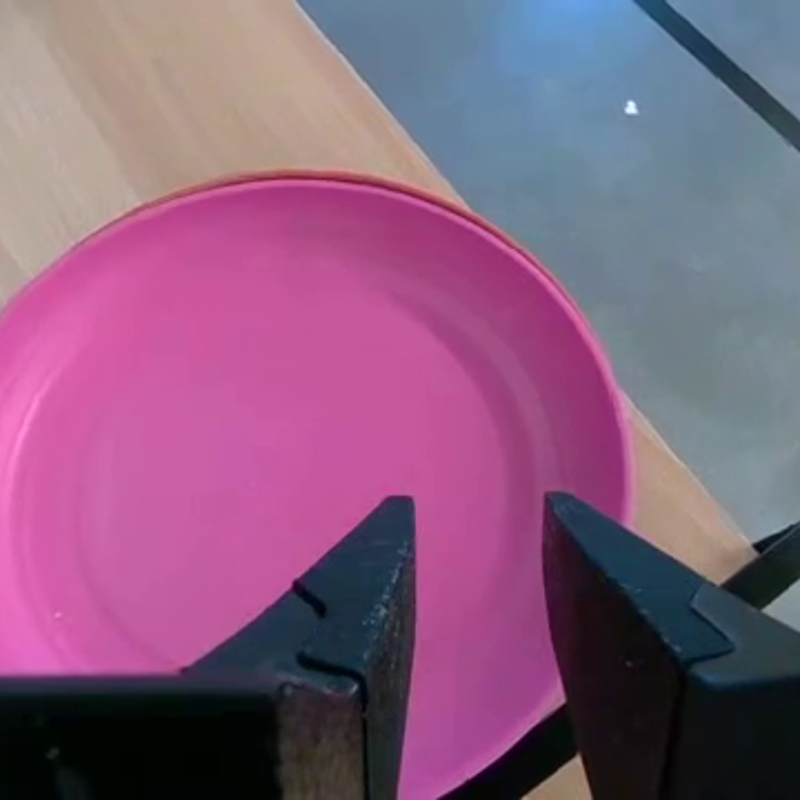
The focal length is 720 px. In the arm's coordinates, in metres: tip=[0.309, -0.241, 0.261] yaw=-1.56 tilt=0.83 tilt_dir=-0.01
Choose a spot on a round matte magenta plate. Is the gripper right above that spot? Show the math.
Round matte magenta plate: pixel (296, 352)
Where the gripper would land: (438, 640)
Gap right in the image ≈ -0.046 m
Gap up in the image ≈ 0.090 m
Image right, in the arm's axes = (cos(yaw), sin(yaw)) = (cos(-1.56), sin(-1.56)) = (0.011, -1.000)
Image up, in the arm's axes = (-sin(yaw), cos(yaw)) = (1.000, 0.011)
Move = gap right · image right + gap up · image up = -0.046 · (0.011, -1.000) + 0.090 · (1.000, 0.011) = (0.089, 0.047) m
New position = tip + move = (0.309, -0.241) + (0.089, 0.047) = (0.398, -0.194) m
Distance to move = √(0.089² + 0.047²) = 0.101 m
Lined up (within 0.02 m)? 0.101 ≥ 0.02, so no
